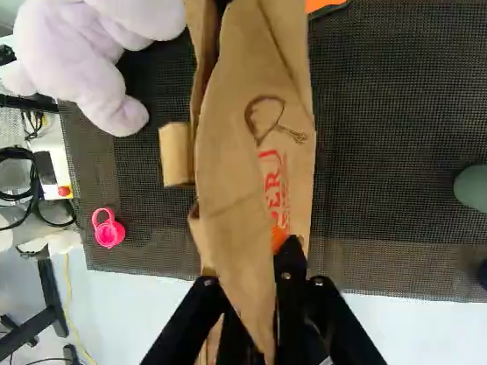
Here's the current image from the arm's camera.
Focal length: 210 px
If the camera fired its flash, would the plush toy catch more of that light than the pink cup? yes
If you scatter-plot the objects' pixel coordinates on matplotlib's default y-up axes without inverting them, which of the pink cup or the plush toy is plotted higher? the pink cup
If a photographer sorted just the pink cup and the plush toy into near and far layers, would the plush toy go in the background or the foreground? the foreground
